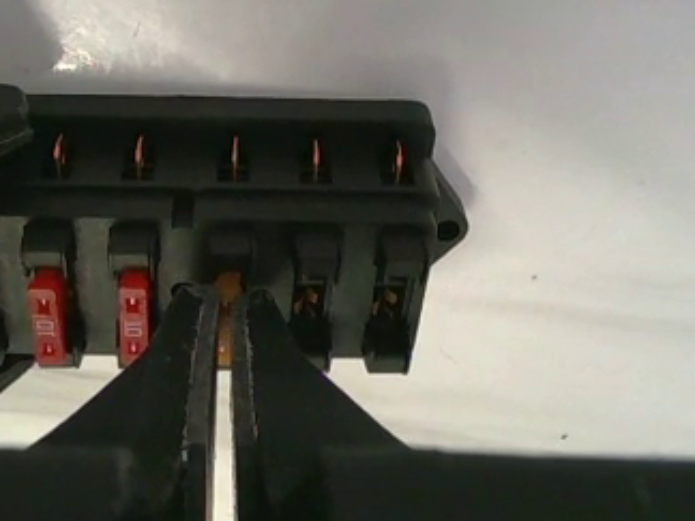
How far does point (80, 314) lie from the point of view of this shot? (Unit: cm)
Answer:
15 cm.
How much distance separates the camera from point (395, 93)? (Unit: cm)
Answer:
16 cm.
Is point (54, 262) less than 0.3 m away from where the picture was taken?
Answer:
Yes.
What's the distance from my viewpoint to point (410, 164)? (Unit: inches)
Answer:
6 in.
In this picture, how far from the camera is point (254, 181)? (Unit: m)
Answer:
0.15 m.
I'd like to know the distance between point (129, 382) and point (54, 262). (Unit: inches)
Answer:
2 in.
